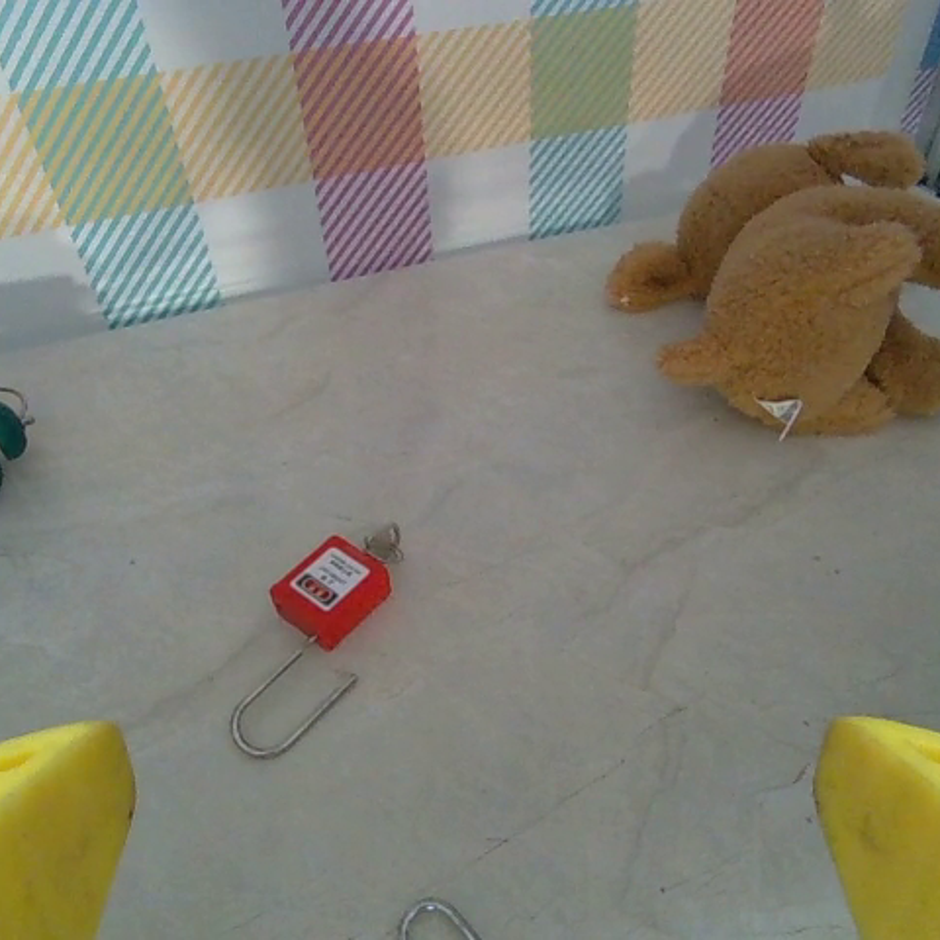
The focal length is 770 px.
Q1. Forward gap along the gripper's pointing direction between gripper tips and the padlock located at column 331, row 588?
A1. about 0.238 meters

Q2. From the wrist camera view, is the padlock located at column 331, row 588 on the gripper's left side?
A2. yes

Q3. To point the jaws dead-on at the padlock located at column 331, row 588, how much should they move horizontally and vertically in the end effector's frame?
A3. 0.064 meters to the left / 0.139 meters down

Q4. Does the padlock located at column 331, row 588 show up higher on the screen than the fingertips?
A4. yes

